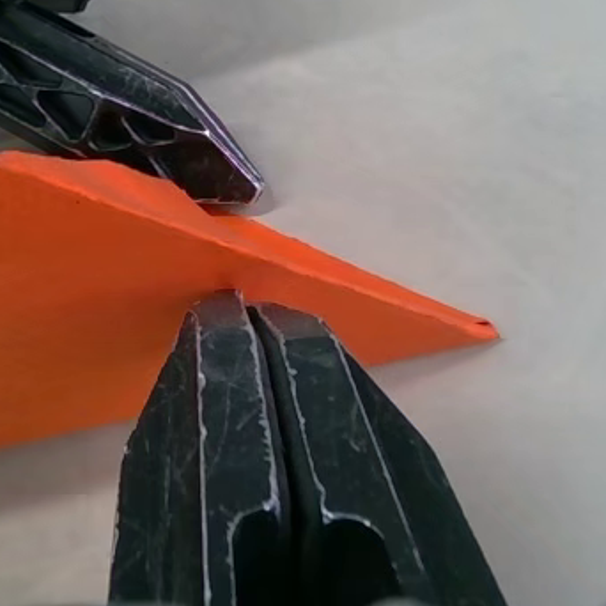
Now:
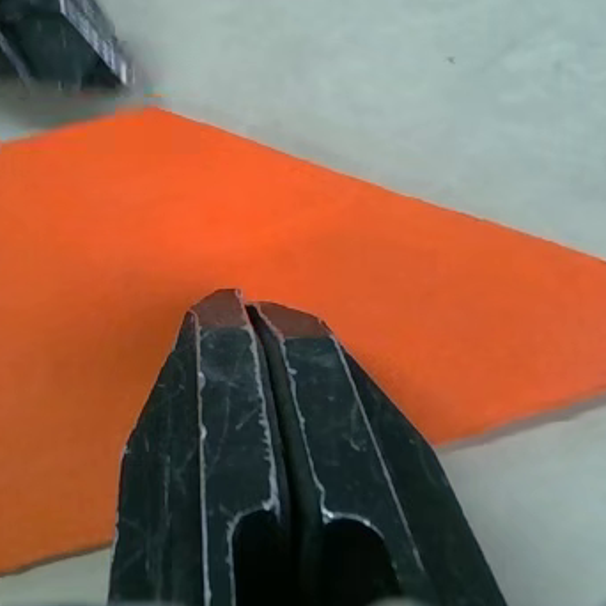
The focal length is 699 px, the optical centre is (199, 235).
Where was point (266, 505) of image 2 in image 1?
on the gripper
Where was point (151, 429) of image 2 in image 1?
on the gripper
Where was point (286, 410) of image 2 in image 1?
on the gripper
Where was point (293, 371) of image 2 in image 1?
on the gripper
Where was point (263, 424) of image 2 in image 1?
on the gripper
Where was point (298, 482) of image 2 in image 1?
on the gripper
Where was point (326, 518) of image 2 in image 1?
on the gripper
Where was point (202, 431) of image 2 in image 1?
on the gripper
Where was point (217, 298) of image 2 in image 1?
on the gripper
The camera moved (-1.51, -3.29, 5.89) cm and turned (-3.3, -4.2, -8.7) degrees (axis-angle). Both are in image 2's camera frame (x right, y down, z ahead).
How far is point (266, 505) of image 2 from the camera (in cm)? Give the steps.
In image 1: it moves with the camera, so can't triangulate
Estimated depth ≈ 5.9 cm
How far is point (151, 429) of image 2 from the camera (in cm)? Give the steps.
In image 1: it moves with the camera, so can't triangulate
Estimated depth ≈ 7.1 cm
